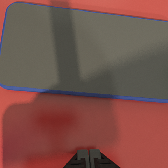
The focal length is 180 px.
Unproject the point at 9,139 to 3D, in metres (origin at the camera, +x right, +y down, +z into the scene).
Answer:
(-0.053, 0.040, 0.126)

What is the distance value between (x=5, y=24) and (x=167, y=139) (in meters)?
0.152

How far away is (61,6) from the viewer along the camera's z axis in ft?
0.498

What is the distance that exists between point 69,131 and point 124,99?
0.049 m

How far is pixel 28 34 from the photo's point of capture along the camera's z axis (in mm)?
134

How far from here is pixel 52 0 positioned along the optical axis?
0.497 ft

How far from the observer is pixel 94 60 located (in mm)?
138

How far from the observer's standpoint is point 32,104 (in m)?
0.133

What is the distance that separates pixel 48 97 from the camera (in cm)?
13.6

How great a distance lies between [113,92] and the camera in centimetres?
13.6

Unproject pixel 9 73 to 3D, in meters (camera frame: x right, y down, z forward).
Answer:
(-0.053, -0.008, 0.127)

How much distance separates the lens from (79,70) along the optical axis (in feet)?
0.443

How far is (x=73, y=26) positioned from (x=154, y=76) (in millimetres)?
74

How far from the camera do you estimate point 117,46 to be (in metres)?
0.143

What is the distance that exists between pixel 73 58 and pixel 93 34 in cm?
2.6

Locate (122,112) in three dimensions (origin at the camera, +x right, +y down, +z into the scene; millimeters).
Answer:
(30, 22, 142)

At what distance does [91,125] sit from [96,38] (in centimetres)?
6.7
